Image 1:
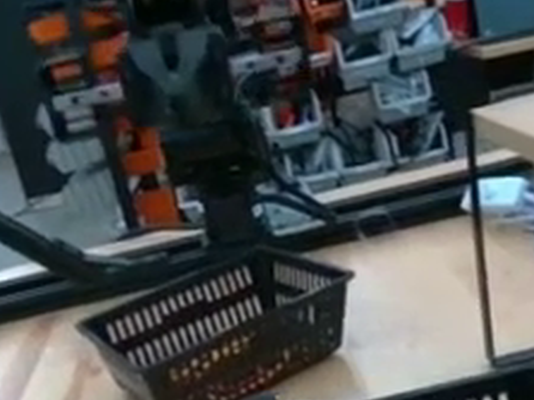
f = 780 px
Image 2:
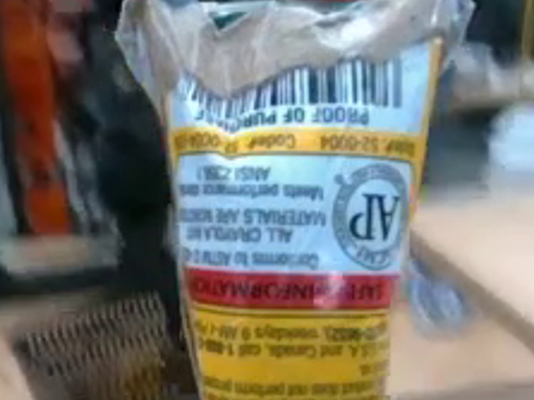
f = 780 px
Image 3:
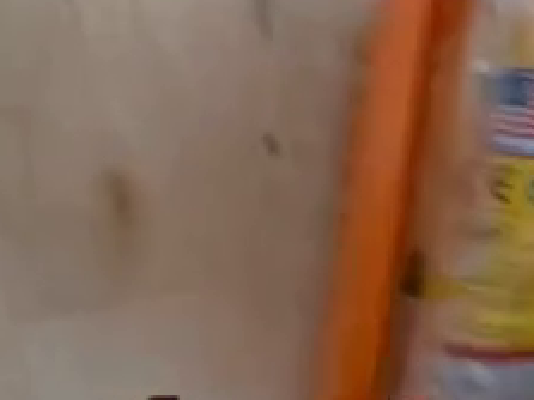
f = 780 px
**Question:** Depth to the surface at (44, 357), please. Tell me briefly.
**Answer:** Estimated at 0.15 meters.

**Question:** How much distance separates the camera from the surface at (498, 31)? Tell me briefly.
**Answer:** Its depth is about 0.12 meters.

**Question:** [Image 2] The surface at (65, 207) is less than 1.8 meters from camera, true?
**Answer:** No.

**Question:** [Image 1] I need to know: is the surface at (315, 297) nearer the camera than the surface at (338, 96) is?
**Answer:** Yes.

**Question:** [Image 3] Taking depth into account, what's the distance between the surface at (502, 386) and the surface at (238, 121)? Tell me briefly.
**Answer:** Roughly 0.07 meters.

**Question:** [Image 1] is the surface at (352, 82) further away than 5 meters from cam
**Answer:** No.

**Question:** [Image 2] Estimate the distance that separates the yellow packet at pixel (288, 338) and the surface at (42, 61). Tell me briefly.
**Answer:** My estimate is 2.55 meters.

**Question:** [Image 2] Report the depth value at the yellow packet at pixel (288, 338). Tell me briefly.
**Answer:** It's roughly 0.08 meters from the lens.

